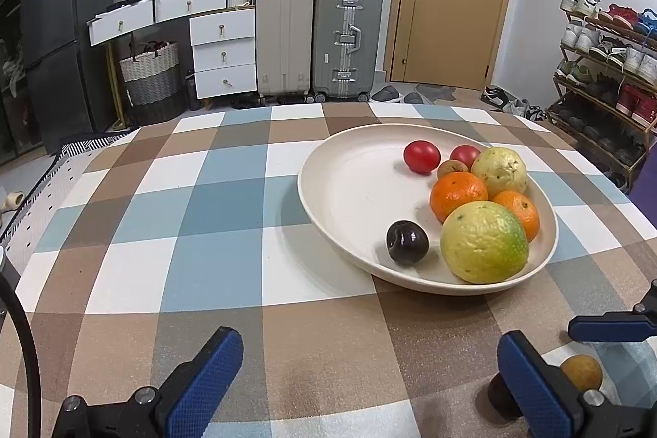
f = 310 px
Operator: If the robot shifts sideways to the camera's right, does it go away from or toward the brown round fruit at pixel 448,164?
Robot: Toward.
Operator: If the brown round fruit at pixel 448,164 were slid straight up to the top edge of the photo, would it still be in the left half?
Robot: No.
